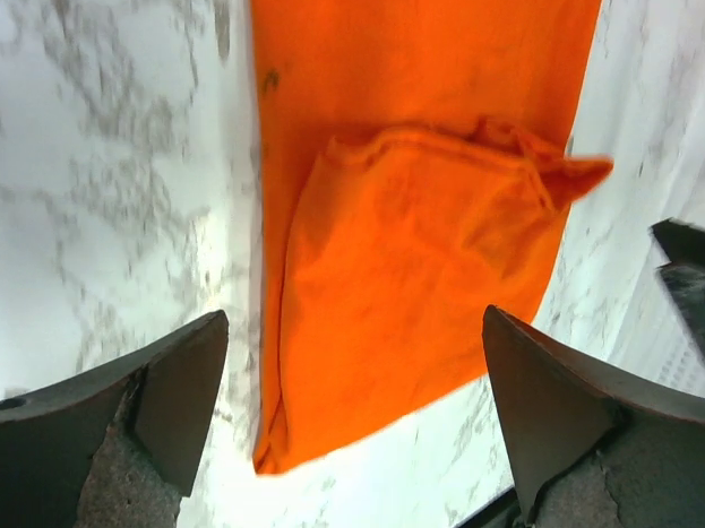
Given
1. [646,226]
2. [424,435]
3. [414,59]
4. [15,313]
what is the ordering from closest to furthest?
[15,313] → [414,59] → [424,435] → [646,226]

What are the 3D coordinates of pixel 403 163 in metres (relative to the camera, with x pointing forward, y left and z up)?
(0.194, -0.022, 0.044)

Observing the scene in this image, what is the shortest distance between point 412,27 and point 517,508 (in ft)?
1.78

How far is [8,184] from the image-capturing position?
0.455 feet

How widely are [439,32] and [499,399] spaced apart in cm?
15.5

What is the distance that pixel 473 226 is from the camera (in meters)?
0.23

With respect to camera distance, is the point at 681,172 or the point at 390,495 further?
the point at 681,172

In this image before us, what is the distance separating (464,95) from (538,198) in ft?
0.25

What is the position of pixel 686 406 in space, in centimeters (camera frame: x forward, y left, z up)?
(6.9, -5.3, -2.3)

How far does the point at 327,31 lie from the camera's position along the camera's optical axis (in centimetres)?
16.6

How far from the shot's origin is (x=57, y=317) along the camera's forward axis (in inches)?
6.37

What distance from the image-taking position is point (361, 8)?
0.17 m

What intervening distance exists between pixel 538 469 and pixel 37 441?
0.325 feet

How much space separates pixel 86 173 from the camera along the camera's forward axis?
0.490ft

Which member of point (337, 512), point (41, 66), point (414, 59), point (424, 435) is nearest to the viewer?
point (41, 66)

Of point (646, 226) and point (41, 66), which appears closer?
point (41, 66)

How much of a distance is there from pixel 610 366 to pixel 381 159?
119mm

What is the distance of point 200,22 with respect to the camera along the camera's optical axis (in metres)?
0.15

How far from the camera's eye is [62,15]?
0.429 ft

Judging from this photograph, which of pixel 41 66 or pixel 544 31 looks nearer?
pixel 41 66

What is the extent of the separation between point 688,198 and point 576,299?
207 mm

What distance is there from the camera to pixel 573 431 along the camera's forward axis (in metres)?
0.09

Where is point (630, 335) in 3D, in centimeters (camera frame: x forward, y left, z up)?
(54.2, -34.6, -8.8)
